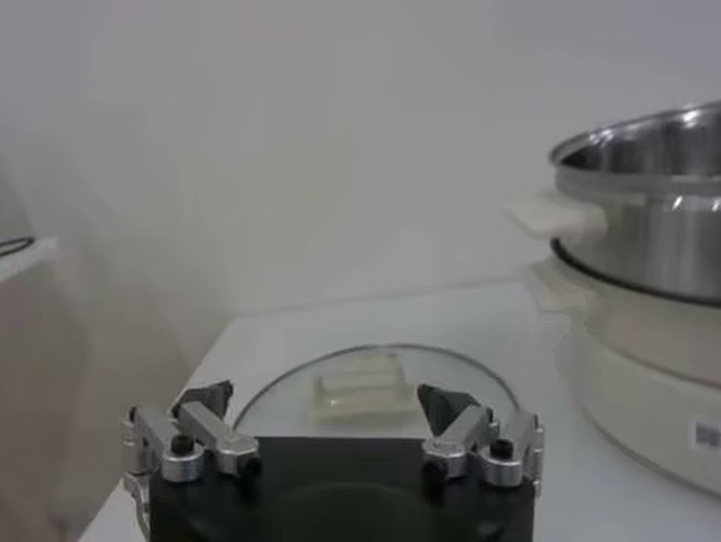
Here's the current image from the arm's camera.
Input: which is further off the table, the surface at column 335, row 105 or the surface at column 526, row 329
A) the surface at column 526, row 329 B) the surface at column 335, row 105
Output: B)
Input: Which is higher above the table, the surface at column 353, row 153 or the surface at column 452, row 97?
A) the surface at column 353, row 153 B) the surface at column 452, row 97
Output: B)
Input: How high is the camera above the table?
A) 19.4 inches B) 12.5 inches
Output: B)
